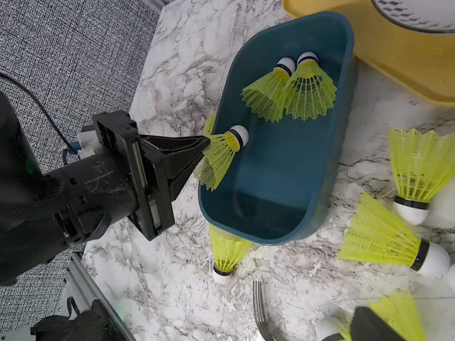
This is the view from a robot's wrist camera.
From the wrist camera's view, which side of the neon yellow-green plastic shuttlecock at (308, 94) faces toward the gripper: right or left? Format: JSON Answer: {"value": "left"}
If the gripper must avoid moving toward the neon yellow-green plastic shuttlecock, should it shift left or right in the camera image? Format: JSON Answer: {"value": "left"}
